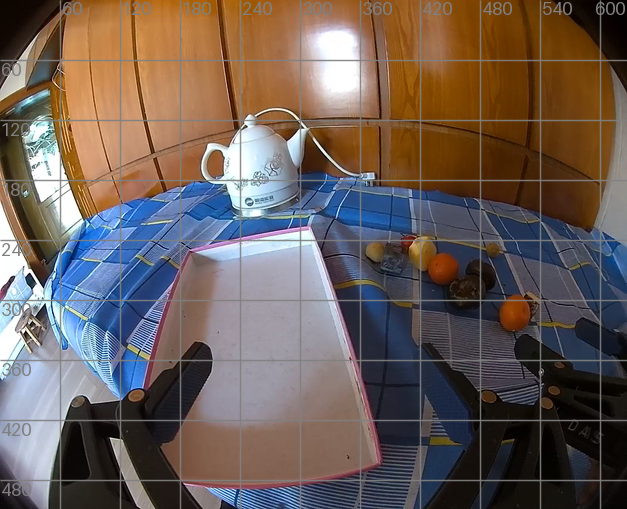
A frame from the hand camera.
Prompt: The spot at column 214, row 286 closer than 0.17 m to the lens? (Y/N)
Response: N.

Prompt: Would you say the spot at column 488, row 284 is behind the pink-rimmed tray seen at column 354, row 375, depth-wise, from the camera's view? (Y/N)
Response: Y.

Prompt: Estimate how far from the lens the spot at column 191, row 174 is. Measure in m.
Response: 0.683

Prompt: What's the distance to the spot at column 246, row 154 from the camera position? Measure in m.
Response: 0.391

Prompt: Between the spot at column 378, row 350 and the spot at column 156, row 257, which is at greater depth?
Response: spot at column 156, row 257

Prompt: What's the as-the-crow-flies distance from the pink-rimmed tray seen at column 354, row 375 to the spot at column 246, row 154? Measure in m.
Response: 0.398

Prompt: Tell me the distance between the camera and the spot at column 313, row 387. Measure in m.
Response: 0.187

